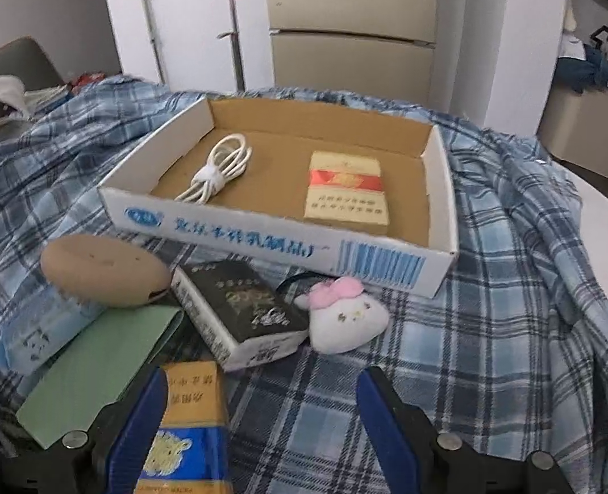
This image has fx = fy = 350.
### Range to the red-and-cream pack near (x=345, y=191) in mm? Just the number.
245

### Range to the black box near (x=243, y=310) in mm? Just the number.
161

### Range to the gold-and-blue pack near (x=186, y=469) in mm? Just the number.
114

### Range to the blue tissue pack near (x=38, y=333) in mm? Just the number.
141

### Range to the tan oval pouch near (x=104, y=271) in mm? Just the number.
157

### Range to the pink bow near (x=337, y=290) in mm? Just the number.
179

